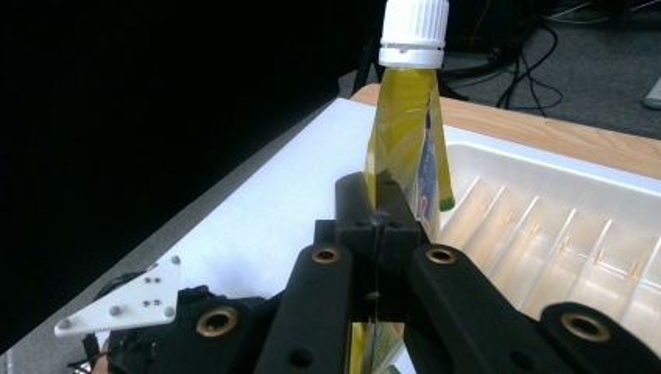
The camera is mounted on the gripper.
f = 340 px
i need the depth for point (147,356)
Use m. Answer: around 0.273 metres
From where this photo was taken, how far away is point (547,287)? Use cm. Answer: around 29.2 centimetres
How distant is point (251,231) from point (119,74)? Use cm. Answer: around 67.3 centimetres
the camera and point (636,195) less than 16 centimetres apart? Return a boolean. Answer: false
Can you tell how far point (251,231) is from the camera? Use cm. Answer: around 46.5 centimetres
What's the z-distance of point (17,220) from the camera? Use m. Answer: around 0.864 metres
